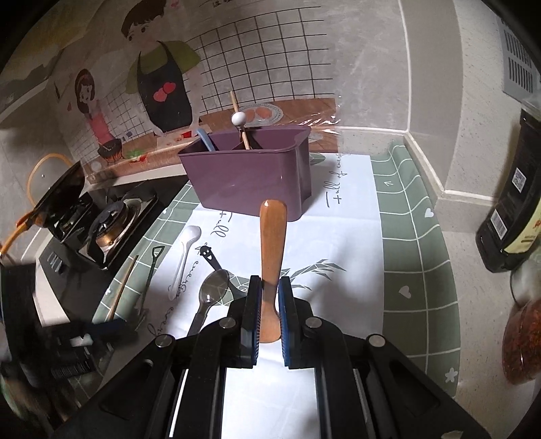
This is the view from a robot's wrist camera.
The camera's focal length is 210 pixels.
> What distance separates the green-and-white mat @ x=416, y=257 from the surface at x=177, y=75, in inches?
It comes to 22 in.
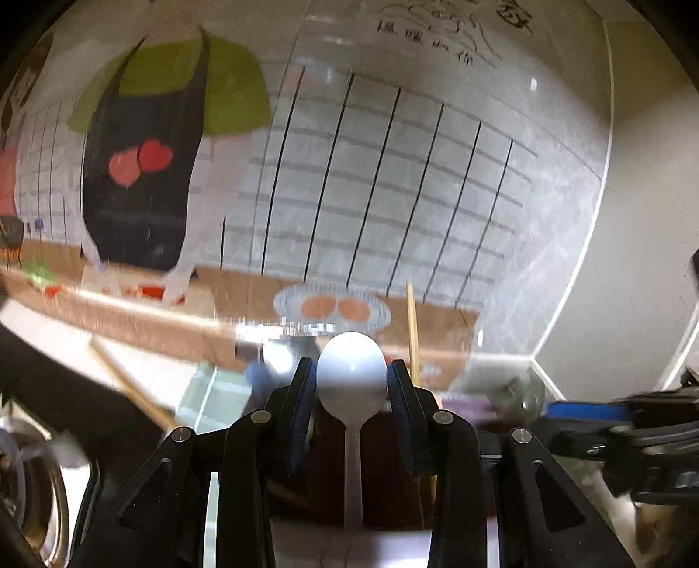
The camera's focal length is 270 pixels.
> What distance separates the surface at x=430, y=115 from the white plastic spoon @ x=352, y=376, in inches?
It comes to 8 in.
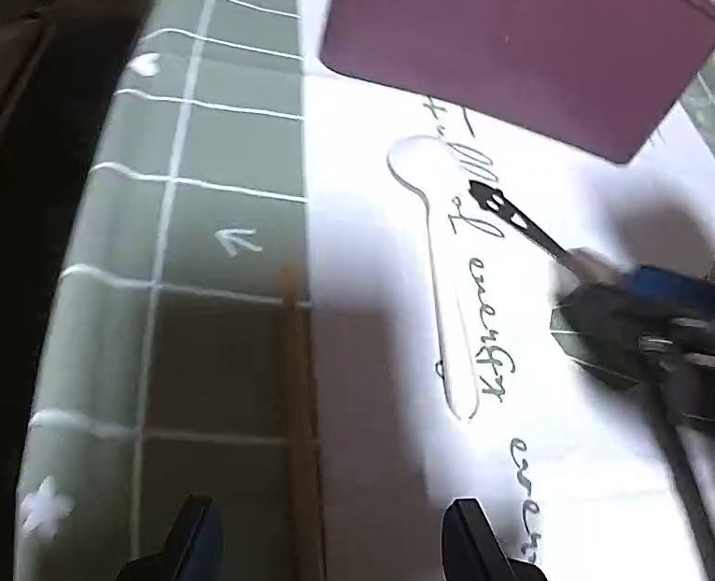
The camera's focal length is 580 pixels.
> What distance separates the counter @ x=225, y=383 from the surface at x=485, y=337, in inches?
It comes to 4 in.
